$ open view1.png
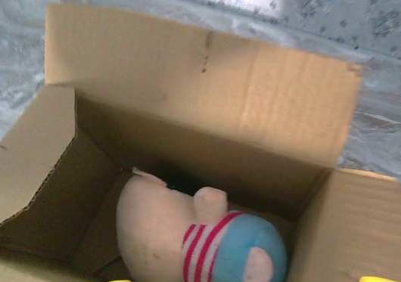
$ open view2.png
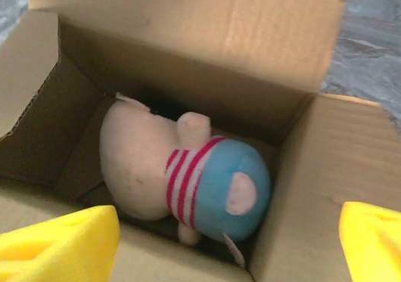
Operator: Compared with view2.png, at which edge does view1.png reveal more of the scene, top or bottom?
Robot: top
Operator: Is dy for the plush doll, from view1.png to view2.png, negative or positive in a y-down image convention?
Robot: negative
